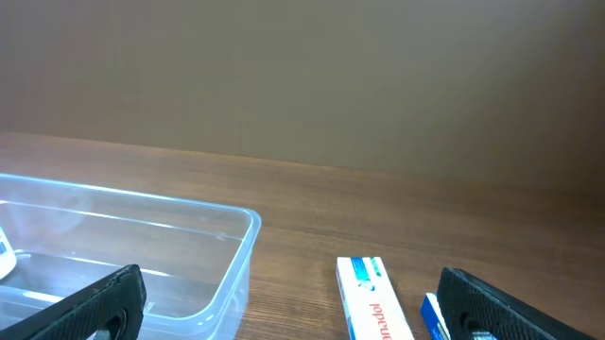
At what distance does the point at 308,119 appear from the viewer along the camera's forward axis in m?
0.601

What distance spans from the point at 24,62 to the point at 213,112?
0.404m

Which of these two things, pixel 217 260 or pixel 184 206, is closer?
pixel 184 206

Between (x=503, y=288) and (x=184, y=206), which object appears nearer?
(x=184, y=206)

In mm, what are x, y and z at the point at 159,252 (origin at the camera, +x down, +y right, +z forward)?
(97, -163, 355)

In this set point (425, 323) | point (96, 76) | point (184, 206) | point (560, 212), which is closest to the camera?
point (184, 206)

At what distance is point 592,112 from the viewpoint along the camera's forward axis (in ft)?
1.742

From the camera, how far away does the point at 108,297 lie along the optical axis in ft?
0.245

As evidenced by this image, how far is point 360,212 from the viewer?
0.489m

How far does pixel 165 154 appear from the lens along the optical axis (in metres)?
0.642

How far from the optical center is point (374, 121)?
1.921ft

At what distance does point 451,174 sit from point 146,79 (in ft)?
2.088

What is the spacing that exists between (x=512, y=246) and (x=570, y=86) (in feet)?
1.010

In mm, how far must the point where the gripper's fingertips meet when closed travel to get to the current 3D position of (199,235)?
221

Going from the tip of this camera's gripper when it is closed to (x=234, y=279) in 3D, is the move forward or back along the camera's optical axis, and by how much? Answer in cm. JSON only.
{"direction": "forward", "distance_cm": 12.1}

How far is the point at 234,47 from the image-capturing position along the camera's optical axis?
0.558 metres

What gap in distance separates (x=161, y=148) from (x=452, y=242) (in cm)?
58.8

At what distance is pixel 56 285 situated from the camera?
0.319 metres

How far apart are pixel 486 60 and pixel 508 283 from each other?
361 millimetres

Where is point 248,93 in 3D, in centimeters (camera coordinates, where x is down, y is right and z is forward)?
(-14.5, -10.0, 59.2)

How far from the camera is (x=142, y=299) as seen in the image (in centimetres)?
9.3

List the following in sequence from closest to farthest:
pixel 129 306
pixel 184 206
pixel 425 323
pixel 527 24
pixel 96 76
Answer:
pixel 129 306 < pixel 184 206 < pixel 425 323 < pixel 527 24 < pixel 96 76

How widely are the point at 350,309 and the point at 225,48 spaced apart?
1.578ft

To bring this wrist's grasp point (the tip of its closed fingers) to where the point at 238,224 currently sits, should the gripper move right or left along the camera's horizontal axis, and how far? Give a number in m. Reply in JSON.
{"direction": "left", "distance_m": 0.053}

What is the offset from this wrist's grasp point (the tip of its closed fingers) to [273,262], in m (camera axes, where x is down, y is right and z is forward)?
(0.079, -0.031, 0.278)

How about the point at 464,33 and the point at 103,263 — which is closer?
the point at 103,263

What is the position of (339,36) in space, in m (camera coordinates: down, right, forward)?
(-0.229, 0.069, 0.527)
